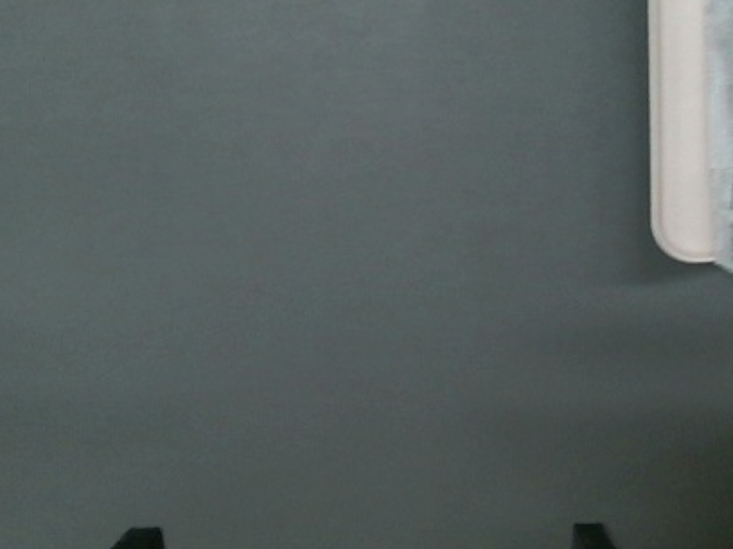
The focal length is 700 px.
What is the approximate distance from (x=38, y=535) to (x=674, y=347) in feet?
2.097

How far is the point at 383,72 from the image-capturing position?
1.806 feet

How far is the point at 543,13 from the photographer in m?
0.517

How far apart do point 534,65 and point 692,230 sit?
0.176 m

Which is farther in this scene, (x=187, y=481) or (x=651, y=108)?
(x=187, y=481)

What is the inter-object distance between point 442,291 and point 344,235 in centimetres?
9.4

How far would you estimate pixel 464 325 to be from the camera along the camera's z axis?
578 mm

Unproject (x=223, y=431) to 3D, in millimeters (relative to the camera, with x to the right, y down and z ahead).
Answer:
(-131, 145, 646)

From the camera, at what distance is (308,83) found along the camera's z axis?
0.564 m

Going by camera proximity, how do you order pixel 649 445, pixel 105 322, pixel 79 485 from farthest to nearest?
pixel 79 485 → pixel 105 322 → pixel 649 445

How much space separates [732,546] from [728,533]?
0.013 meters

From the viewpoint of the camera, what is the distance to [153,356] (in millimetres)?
644

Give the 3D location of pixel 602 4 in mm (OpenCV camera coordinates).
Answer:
(174, -198, 508)

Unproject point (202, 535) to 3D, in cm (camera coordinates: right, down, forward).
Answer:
(-15.9, 25.4, 67.6)

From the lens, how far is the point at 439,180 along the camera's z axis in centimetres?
55.8

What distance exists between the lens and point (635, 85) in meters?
0.514

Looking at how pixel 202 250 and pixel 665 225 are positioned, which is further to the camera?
pixel 202 250

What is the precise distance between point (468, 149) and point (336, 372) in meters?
0.221

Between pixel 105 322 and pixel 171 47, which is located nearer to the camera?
pixel 171 47

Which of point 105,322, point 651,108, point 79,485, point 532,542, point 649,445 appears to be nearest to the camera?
point 651,108

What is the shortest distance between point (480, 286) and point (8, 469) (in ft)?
1.650

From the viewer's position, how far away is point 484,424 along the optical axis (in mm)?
592

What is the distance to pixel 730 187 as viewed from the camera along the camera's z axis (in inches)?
18.70
